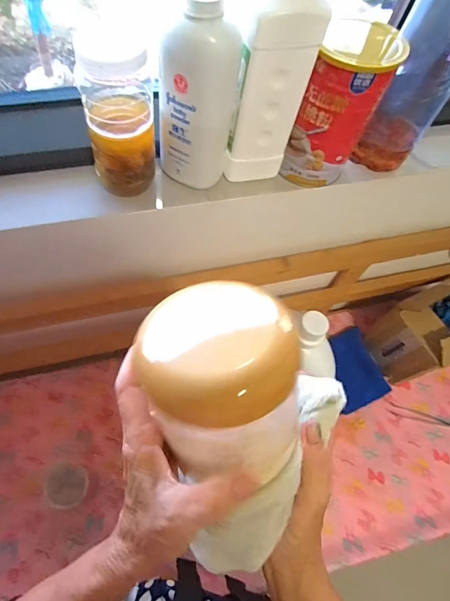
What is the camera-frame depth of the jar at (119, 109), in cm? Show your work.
Edge pixels: (102, 21), (128, 197)
Physical span across the view ≈ 21.2 cm
Span in the image = √((128 − 102)² + (197 − 21)²) = 178 px
Focal length ≈ 350 px
Depth = focal length × physical span ÷ span in the image = 350 × 21.2 ÷ 178 = 41.7 cm
